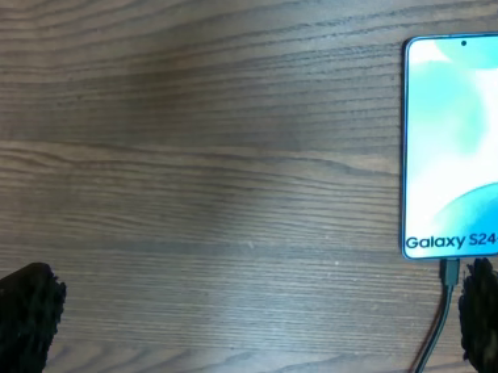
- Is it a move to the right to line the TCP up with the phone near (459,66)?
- Yes.
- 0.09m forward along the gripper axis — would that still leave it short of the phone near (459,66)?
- Yes.
